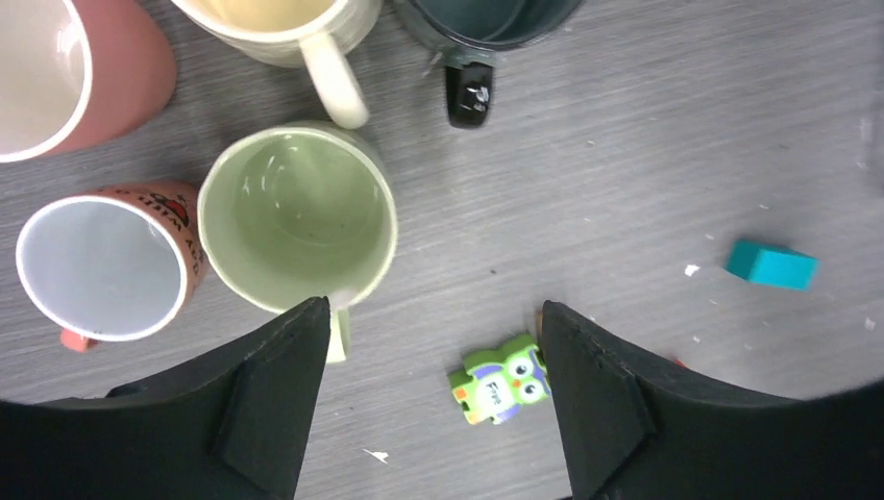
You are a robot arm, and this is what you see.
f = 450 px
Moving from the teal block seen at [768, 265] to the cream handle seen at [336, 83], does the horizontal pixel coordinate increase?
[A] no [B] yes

A

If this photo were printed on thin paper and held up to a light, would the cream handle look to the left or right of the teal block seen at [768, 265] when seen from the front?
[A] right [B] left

B

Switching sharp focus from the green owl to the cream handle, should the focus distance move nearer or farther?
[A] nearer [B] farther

A

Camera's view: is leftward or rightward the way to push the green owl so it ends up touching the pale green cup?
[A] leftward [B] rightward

A

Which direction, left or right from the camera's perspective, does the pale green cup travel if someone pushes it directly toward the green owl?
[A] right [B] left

A

